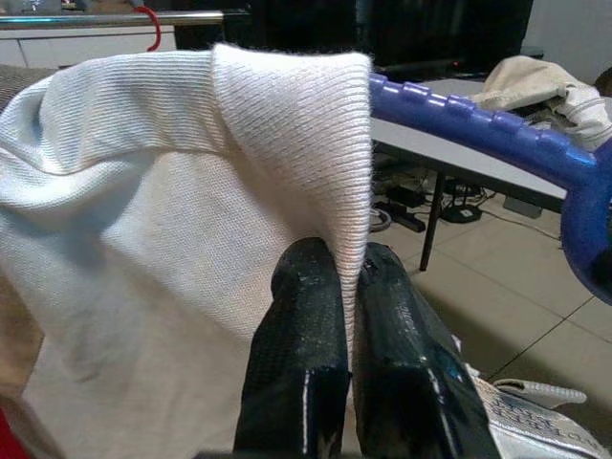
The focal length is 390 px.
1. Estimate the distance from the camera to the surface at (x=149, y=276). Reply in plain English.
The distance from the camera to the surface at (x=149, y=276) comes out to 12.8 cm.
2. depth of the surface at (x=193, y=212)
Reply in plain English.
The distance from the camera to the surface at (x=193, y=212) comes out to 11.1 cm.
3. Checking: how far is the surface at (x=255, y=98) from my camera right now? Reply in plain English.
The depth at the surface at (x=255, y=98) is 7.8 cm.
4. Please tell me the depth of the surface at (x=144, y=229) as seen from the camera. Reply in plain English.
Relative to the camera, the surface at (x=144, y=229) sits at a depth of 12.1 cm.
